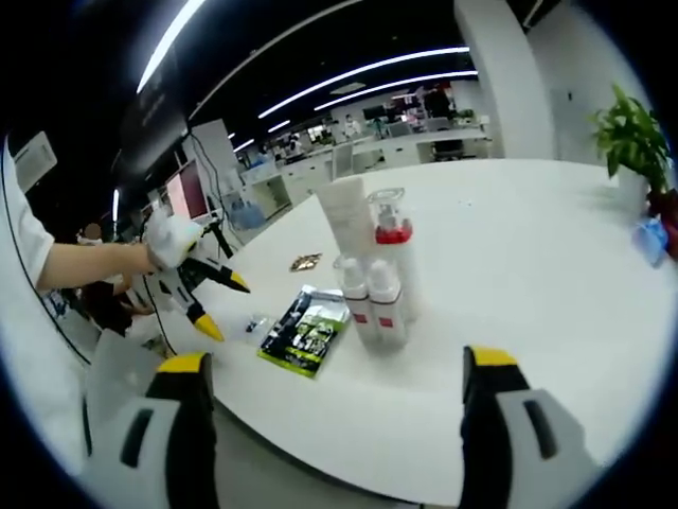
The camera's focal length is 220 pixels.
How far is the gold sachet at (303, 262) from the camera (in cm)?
53.1
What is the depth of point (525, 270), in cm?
25.2
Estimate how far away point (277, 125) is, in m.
4.82
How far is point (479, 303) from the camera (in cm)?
24.9
